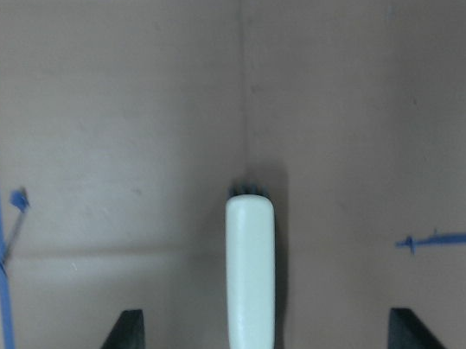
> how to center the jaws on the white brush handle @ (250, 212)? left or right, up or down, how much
Left 4 millimetres, then up 4 millimetres.
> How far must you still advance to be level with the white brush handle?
181 millimetres.
